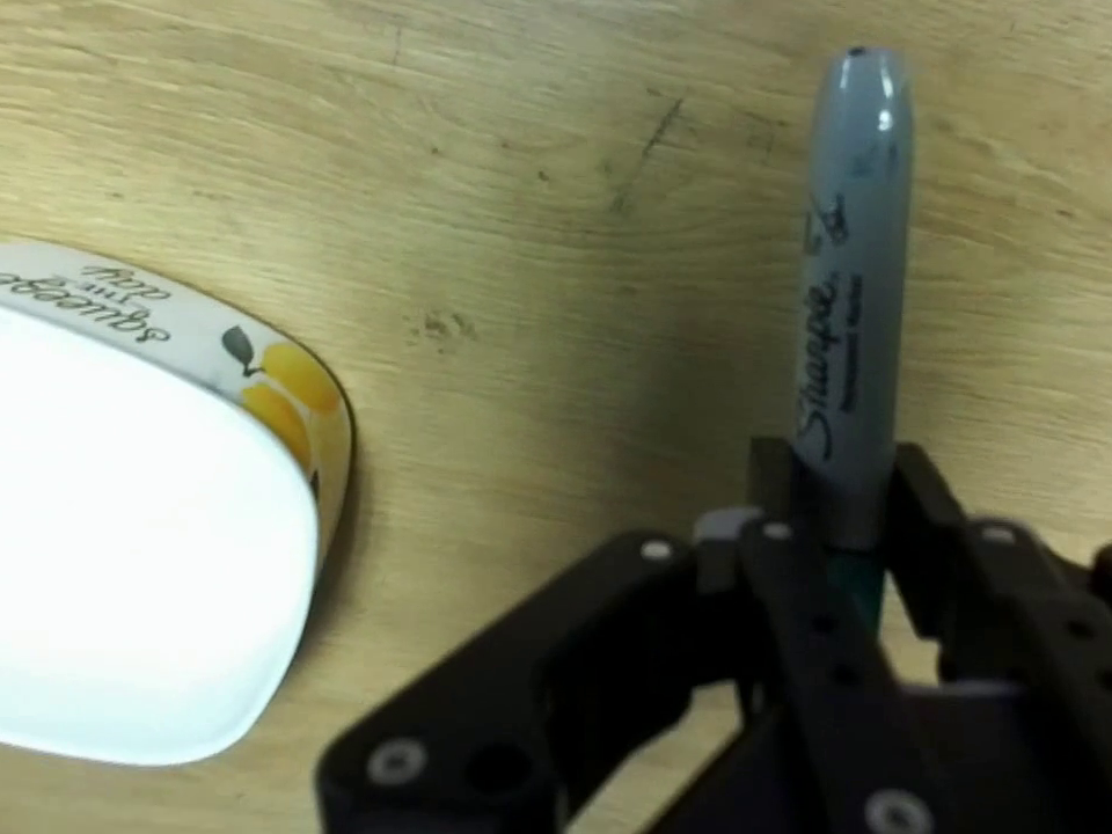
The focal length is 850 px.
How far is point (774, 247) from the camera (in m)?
0.301
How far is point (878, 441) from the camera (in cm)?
15.0
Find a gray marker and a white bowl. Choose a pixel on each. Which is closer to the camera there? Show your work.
Gray marker: at (861, 266), depth ≈ 14.2 cm
White bowl: at (105, 511), depth ≈ 33.7 cm
Compare the depths: 14.2 < 33.7
Closer to the camera: gray marker
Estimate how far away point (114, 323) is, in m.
0.250
